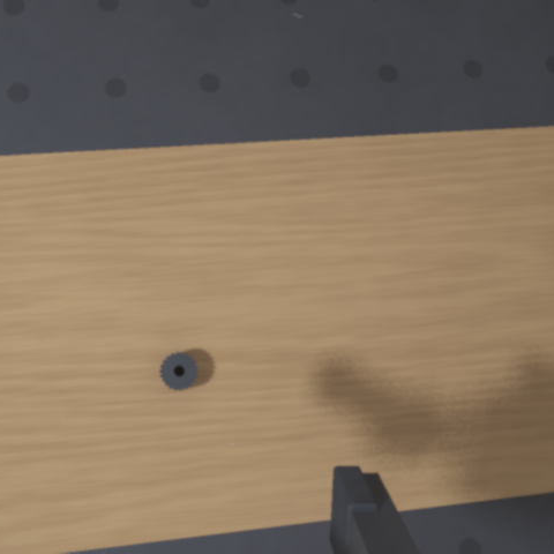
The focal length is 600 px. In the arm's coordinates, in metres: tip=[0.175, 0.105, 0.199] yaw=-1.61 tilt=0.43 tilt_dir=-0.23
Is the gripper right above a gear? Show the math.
Gear: at (186, 366)
Spot straight below the gripper: (151, 437)
Gap right in the picture ≈ 0.017 m
Gap up in the picture ≈ 0.037 m
Picture right, in the arm's axes = (cos(yaw), sin(yaw)) = (cos(-1.61), sin(-1.61)) = (-0.039, -0.999)
Picture up, in the arm's axes = (-sin(yaw), cos(yaw)) = (0.999, -0.039)
Move = gap right * picture right + gap up * picture up = 0.017 * (-0.039, -0.999) + 0.037 * (0.999, -0.039) = (0.036, -0.018) m
New position = tip + move = (0.175, 0.105) + (0.036, -0.018) = (0.211, 0.087) m
Distance to move = sqrt(0.036^2 + (-0.018)^2) = 0.040 m
Lined up (within 0.02 m)? 0.040 >= 0.02, so no
